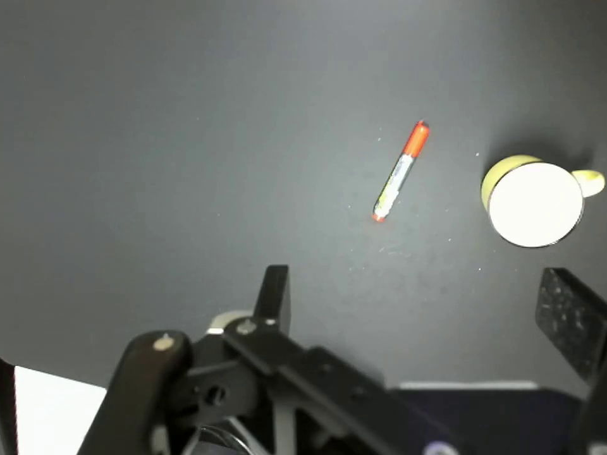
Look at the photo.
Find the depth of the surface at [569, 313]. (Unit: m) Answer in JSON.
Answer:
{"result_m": 0.135}
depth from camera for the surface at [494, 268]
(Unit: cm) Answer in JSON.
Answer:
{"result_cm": 59.7}
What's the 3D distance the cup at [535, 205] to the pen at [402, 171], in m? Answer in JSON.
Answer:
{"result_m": 0.162}
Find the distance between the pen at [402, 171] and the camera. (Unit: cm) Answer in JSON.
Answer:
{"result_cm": 57.4}
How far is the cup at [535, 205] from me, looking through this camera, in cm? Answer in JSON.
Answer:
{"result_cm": 47.6}
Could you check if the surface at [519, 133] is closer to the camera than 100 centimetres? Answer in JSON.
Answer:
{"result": true}
